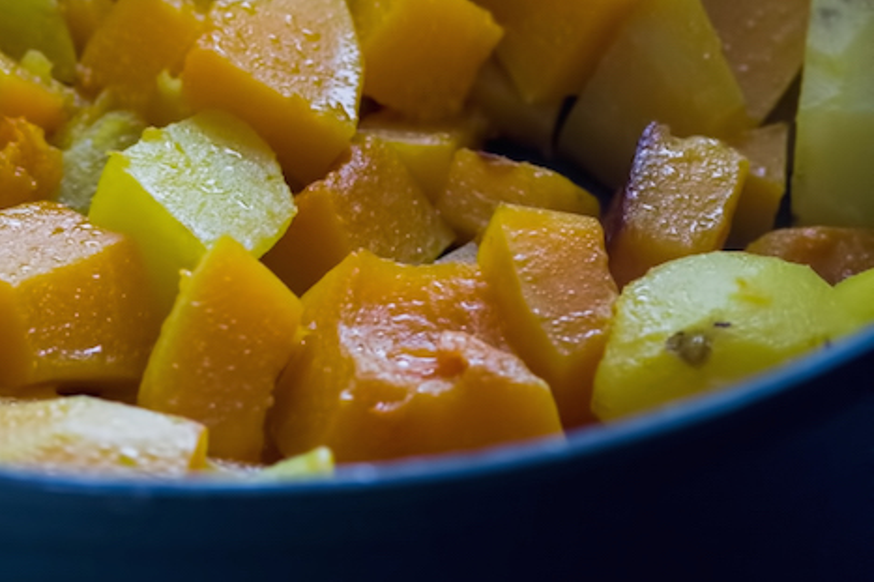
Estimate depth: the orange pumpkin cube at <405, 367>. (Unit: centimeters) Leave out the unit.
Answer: 40.3
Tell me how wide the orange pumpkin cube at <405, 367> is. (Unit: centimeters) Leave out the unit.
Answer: 3.6
